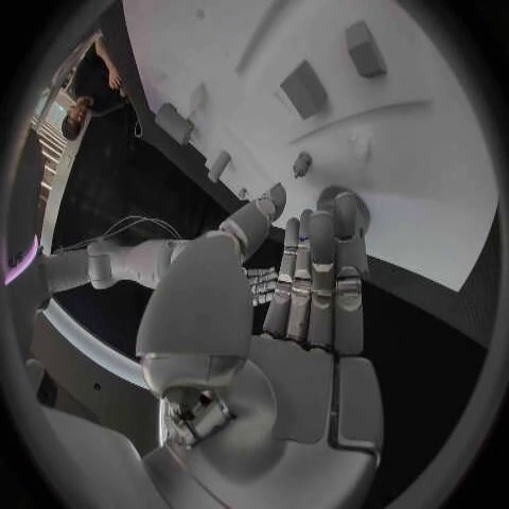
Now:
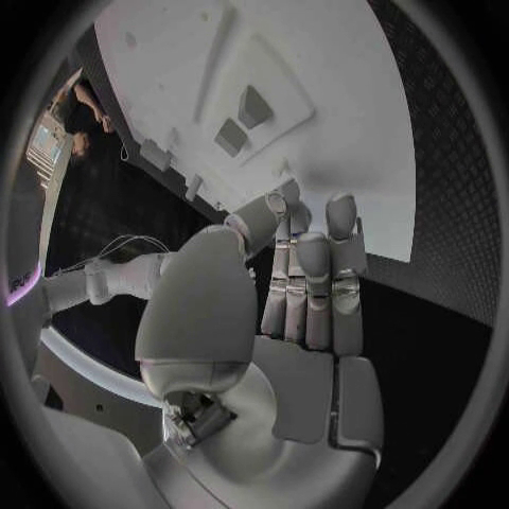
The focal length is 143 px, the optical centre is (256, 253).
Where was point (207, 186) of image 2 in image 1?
[235, 167]
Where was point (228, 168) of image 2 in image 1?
[272, 146]
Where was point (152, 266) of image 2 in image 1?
[161, 253]
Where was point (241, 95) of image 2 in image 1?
[336, 38]
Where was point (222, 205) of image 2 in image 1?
[248, 193]
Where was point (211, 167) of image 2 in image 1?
[246, 143]
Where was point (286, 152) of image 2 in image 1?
[370, 139]
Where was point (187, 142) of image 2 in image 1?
[218, 107]
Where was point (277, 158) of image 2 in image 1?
[352, 144]
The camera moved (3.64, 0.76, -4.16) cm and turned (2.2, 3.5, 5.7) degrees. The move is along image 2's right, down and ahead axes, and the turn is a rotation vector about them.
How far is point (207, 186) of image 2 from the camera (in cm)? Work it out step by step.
Match in image 1: (235, 167)
Lens distortion: too large to triangulate
Estimated depth ≈ 24.0 cm
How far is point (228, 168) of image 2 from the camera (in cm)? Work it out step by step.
Match in image 1: (272, 146)
Lens distortion: too large to triangulate
Estimated depth ≈ 17.5 cm
